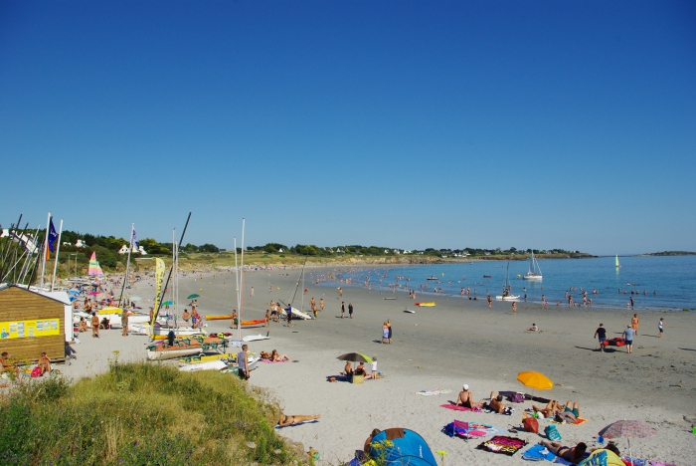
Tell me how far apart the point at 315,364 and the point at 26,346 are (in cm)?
970

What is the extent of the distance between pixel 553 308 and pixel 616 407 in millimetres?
29945

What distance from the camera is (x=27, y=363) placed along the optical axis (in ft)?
49.9

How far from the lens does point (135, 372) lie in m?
11.0

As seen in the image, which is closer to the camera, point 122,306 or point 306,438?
point 306,438

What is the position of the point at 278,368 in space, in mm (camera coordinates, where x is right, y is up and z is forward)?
(-2511, -4931, 17062)

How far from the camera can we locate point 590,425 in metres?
11.4

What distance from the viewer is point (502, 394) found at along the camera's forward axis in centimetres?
1378

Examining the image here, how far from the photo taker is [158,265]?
22.6 m

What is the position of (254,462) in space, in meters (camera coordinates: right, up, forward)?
(-1.51, -3.68, 7.53)

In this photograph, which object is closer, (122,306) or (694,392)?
(694,392)

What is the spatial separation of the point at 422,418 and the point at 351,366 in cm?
483

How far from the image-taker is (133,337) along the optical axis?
22891mm

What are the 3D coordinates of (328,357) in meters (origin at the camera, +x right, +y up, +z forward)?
(-0.80, -5.14, 19.36)

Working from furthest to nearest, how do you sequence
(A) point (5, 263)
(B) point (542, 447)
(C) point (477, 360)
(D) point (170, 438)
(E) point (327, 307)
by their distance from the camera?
(E) point (327, 307) > (A) point (5, 263) > (C) point (477, 360) > (B) point (542, 447) > (D) point (170, 438)

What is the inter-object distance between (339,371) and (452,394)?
451 centimetres

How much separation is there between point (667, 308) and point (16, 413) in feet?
152

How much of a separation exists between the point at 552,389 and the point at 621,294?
44736 millimetres

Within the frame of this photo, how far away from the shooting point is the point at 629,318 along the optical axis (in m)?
34.0

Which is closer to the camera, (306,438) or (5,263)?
(306,438)

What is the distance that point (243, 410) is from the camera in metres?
9.56

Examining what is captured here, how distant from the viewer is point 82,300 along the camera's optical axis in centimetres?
3866

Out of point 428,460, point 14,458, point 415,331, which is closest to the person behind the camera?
point 14,458
